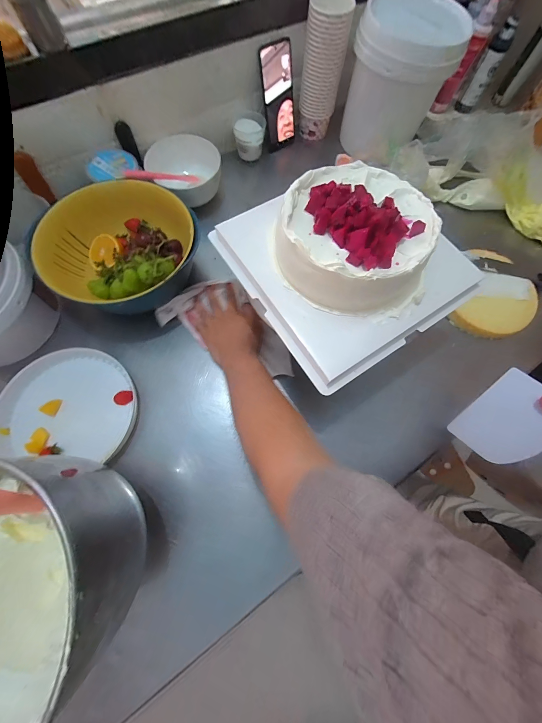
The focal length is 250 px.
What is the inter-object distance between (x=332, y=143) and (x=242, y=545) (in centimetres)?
90.2

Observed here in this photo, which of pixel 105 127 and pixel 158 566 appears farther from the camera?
pixel 105 127

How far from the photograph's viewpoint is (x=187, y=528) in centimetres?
36.9

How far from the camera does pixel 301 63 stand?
0.547 m

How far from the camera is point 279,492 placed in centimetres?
22.8

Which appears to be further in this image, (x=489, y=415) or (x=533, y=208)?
(x=533, y=208)

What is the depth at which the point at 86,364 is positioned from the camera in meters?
0.436

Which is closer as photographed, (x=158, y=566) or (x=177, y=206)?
(x=158, y=566)

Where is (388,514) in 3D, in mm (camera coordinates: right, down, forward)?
(80, 105, 174)

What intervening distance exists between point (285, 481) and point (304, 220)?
290 millimetres

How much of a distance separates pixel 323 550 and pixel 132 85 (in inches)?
28.44

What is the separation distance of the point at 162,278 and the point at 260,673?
4.475 feet

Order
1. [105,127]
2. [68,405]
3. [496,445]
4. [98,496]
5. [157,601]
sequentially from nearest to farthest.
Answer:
[98,496]
[157,601]
[496,445]
[68,405]
[105,127]

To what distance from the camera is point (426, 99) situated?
50.1cm

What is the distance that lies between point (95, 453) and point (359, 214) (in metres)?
0.481

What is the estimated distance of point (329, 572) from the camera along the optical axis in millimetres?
165

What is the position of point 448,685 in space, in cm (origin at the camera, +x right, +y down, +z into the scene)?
(7.4, 13.4, 10.5)

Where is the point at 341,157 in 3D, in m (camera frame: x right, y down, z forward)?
(0.163, -0.468, 0.583)

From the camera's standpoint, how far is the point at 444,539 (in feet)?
0.505

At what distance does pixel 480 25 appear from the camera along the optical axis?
21.46 inches

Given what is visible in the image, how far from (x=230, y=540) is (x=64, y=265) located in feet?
1.730

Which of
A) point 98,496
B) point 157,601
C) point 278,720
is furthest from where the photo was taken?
point 278,720

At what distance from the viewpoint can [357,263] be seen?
279 millimetres
